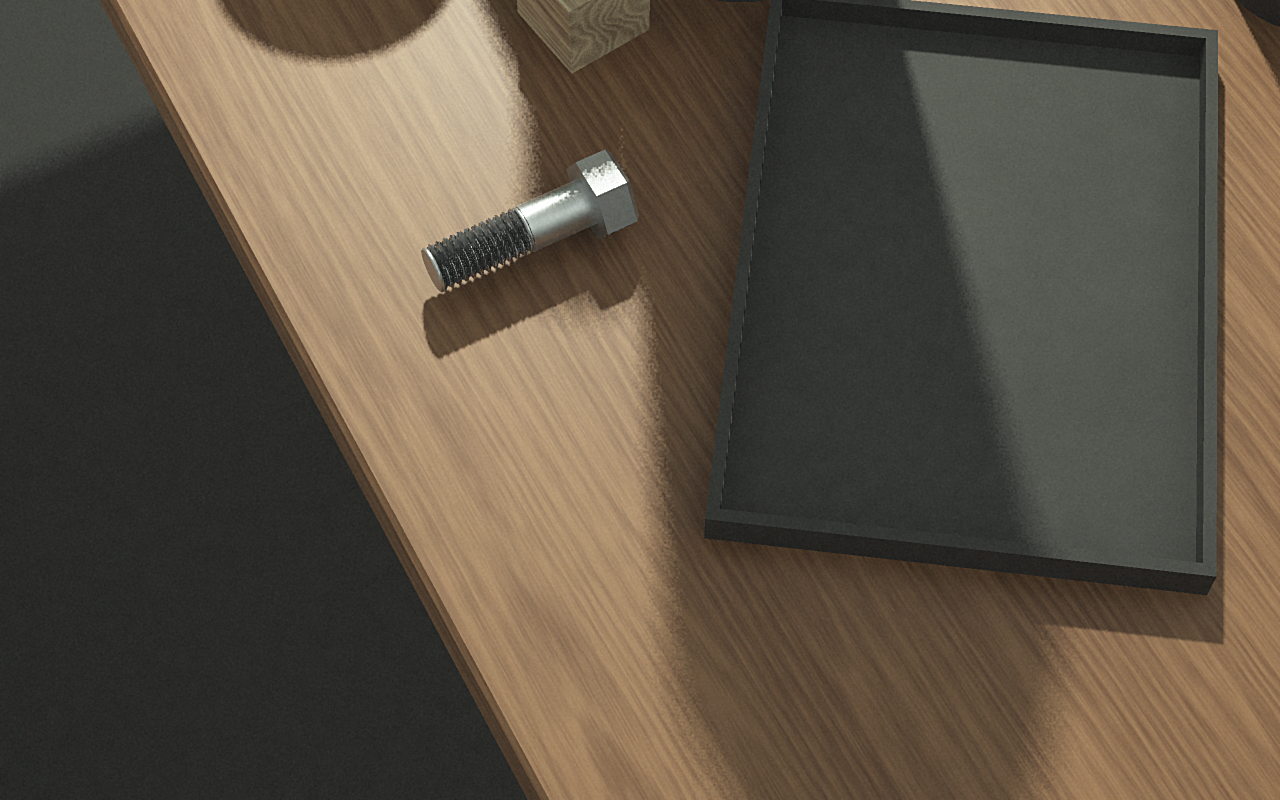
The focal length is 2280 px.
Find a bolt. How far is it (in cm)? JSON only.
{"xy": [538, 222], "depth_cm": 71.7}
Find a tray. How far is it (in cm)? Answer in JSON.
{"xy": [978, 295], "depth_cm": 72.3}
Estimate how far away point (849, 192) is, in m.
0.742
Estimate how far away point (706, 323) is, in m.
0.721
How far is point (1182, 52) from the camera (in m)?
0.769
